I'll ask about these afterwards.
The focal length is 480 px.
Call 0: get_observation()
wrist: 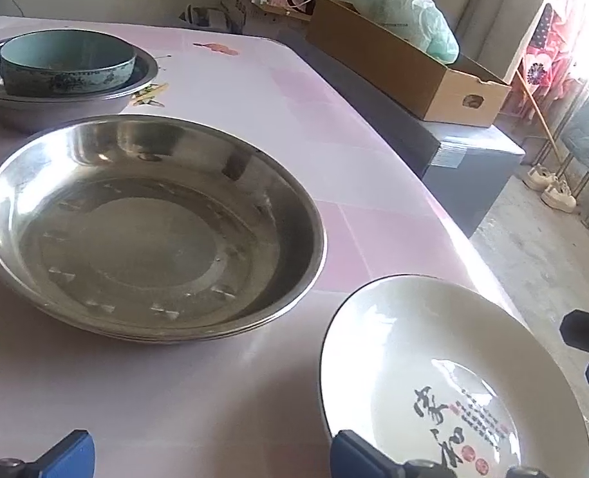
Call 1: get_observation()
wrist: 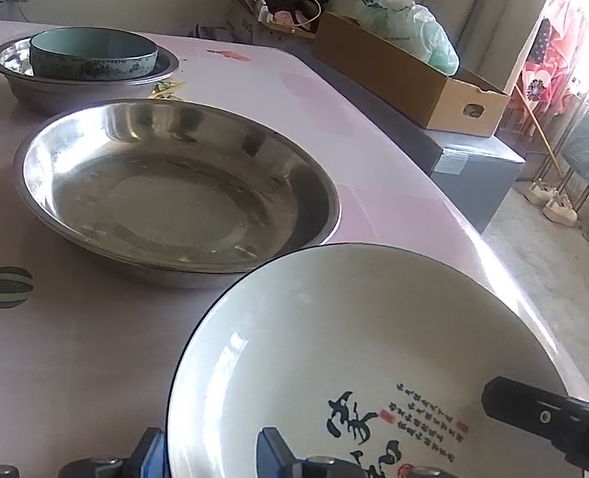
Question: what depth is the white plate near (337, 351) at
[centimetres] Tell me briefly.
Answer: Approximately 20.5 cm.

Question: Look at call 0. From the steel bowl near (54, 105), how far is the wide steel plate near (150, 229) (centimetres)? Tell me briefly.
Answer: Best guess: 11.8 cm.

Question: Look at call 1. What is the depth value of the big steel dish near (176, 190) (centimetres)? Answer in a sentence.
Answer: That's 31.5 cm.

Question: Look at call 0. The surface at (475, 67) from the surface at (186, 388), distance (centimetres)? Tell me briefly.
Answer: 105.6 cm or so.

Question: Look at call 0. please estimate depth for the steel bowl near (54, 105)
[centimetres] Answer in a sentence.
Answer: The steel bowl near (54, 105) sits about 29.5 cm away.

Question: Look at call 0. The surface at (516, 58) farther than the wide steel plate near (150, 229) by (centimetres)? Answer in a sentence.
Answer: Depth difference is 96.8 cm.

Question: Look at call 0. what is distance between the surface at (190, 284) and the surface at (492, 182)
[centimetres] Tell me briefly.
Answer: About 95.2 cm apart.

